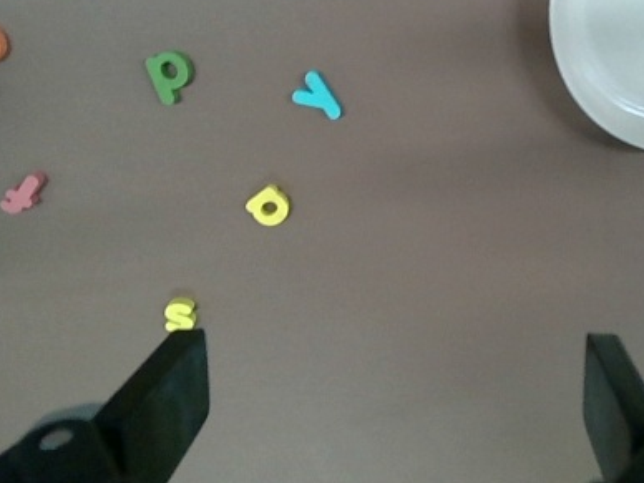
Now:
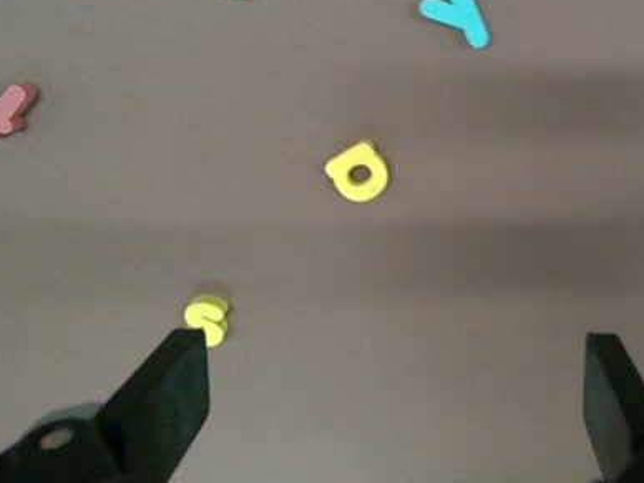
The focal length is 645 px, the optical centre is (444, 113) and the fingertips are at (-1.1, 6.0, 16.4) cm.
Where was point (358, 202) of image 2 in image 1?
[271, 226]
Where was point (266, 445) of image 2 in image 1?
[234, 395]
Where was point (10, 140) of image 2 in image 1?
[31, 211]
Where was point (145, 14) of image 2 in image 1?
[111, 120]
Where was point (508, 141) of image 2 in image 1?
[366, 176]
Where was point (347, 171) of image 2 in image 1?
[261, 206]
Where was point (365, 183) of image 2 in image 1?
[274, 213]
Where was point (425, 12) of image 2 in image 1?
[296, 100]
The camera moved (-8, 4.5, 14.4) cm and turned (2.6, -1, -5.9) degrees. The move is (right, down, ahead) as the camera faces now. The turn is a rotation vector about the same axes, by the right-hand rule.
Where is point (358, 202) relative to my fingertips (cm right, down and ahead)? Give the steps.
In image 1: (271, 226)
Lens distortion: small
With the camera's turn undone = (271, 226) rotated by (-2.6, 1, 5.9) degrees = (269, 238)
Shift in x = 269 - 358 = -89 px
Pixels from centre = 269 - 444 = -175 px
Depth = (focal length * move right - pixels from centre * move ahead) / shift = (645 * (-8) - (-175) * 14.4) / (-89) = (-5160 - (-2520)) / (-89) = -2640 / (-89) = 29.7 cm
Right of the camera = (x - centre x) * depth / focal length = (358 - 444) * 29.7 / 645 = -4.0 cm
Down from the camera = (y - centre y) * depth / focal length = (202 - 113) * 29.7 / 645 = 4.1 cm
From the fingertips = (right, down, depth) - fingertips = (-4.0, 4.1, 29.7) - (-1.1, 6.0, 16.4) = (-2.9, -1.9, 13.3) cm
Between the fingers? no
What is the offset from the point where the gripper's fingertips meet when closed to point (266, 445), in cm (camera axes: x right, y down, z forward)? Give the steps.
In image 1: (234, 395)
Lens distortion: small
With the camera's turn undone = (234, 395) rotated by (-2.6, 1, 5.9) degrees = (213, 406)
Shift in x = 213 - 266 = -53 px
Pixels from centre = 213 - 444 = -231 px
Depth = (focal length * move right - pixels from centre * move ahead) / shift = (645 * (-8) - (-231) * 14.4) / (-53) = (-5160 - (-3326.4)) / (-53) = -1833.6 / (-53) = 34.6 cm
Right of the camera ~ -9.6 cm
Down from the camera ~ 18.1 cm
From the fingertips = (right, down, depth) - fingertips = (-9.6, 18.1, 34.6) - (-1.1, 6.0, 16.4) = (-8.5, 12.1, 18.2) cm
Between the fingers? no
